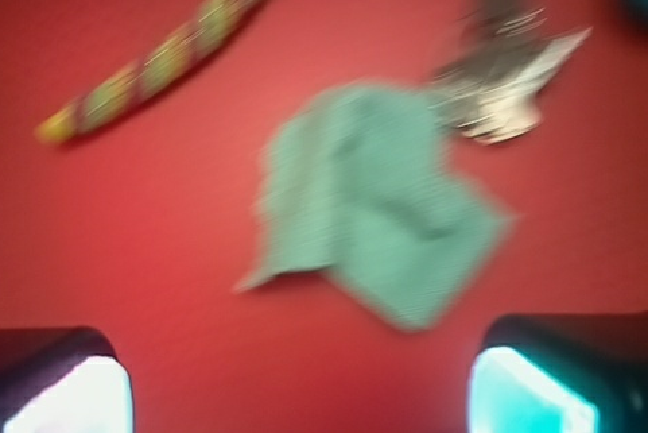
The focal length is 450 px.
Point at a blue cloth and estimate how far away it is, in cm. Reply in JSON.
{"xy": [375, 201], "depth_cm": 18.8}
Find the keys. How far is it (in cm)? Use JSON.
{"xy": [504, 82], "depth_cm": 19.4}
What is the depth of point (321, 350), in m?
0.192
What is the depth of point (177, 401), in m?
0.193
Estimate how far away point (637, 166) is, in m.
0.188
